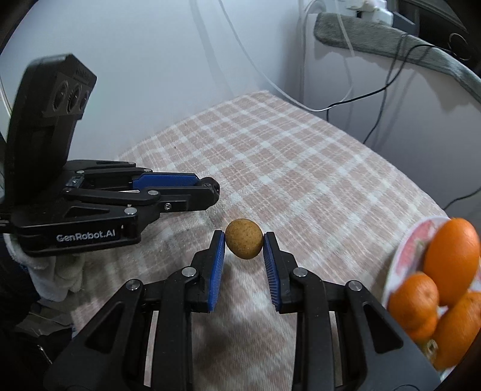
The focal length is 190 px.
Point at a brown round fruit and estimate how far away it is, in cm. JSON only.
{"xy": [244, 238], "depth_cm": 11.2}
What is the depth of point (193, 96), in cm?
30.9
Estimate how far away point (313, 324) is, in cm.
4.7
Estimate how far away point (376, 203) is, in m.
0.163
